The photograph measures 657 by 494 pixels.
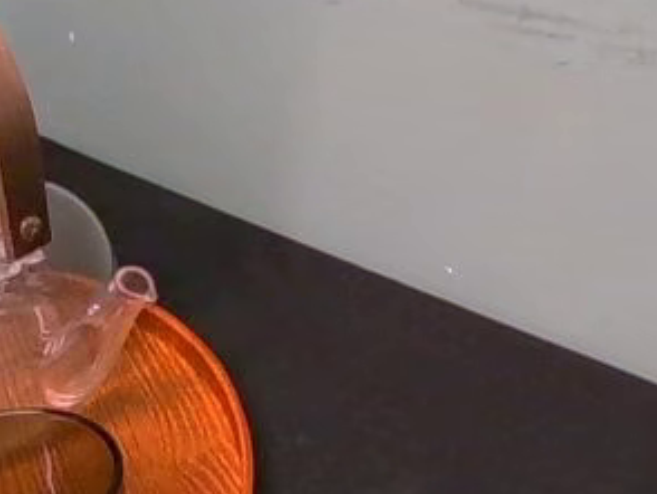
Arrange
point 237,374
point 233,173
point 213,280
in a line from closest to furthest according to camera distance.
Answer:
point 237,374 → point 213,280 → point 233,173

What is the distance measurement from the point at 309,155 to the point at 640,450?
9.59 inches

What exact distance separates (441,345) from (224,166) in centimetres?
18.9

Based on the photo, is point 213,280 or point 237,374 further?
point 213,280

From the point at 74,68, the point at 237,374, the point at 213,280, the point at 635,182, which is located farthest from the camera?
the point at 74,68

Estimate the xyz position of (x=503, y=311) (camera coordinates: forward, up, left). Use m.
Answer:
(0.462, -0.035, -0.093)

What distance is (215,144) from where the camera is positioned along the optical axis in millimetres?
552

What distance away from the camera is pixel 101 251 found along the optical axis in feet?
1.260

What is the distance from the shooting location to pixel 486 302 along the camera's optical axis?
1.531ft

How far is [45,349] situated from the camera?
1.133 ft

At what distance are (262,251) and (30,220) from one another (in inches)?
8.21

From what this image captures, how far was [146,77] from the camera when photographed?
56.8 cm

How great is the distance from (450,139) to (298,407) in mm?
151

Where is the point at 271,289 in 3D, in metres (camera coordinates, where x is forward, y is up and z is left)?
(0.493, -0.023, 0.029)

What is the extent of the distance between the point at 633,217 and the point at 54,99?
16.29 inches

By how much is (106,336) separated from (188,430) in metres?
0.067

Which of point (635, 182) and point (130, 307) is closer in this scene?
point (130, 307)

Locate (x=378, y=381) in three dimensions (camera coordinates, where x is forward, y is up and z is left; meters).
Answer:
(0.421, -0.064, -0.025)

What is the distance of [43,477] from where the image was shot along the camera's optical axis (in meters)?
0.308

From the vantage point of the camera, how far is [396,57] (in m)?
0.442

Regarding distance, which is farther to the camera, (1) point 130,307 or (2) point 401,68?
(2) point 401,68

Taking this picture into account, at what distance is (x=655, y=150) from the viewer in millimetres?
373

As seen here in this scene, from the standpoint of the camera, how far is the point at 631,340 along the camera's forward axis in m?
0.419
